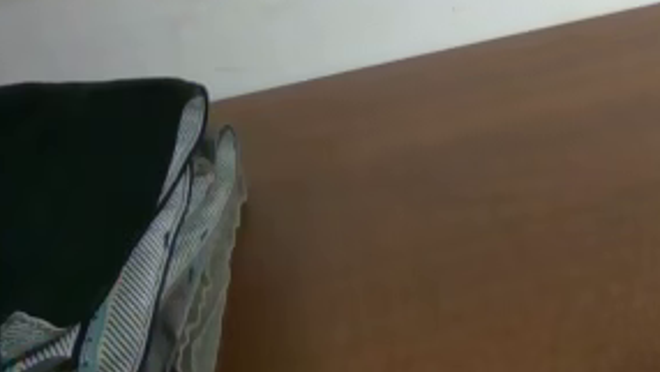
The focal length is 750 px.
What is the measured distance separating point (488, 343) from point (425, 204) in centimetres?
12.2

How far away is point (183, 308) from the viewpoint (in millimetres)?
361

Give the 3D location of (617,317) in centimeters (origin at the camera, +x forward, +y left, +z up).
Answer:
(33.5, -13.3, -6.1)

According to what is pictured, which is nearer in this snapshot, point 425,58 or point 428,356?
point 428,356

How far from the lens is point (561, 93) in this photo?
1.715 ft

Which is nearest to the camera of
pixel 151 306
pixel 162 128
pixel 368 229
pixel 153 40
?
pixel 151 306

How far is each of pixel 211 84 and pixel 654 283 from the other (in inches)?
15.83

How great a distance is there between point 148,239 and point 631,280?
0.730ft

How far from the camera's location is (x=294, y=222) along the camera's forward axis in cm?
46.1

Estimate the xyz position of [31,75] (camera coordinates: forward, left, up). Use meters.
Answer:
(0.619, 0.227, 0.087)

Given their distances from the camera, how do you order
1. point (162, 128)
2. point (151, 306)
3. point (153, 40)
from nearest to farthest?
point (151, 306) < point (162, 128) < point (153, 40)

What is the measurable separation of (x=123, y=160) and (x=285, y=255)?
0.11 m

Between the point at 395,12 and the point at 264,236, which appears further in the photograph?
the point at 395,12

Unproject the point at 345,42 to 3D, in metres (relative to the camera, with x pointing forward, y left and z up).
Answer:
(0.622, -0.013, 0.119)

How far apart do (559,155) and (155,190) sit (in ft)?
0.80

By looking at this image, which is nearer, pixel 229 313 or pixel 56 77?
pixel 229 313

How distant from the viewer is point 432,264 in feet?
1.31

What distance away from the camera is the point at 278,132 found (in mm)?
566

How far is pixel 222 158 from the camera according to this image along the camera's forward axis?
0.43 m

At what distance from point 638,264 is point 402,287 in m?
0.12

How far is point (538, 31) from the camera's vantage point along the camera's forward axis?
626 millimetres

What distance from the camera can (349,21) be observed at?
61.3cm

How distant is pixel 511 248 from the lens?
0.40 metres
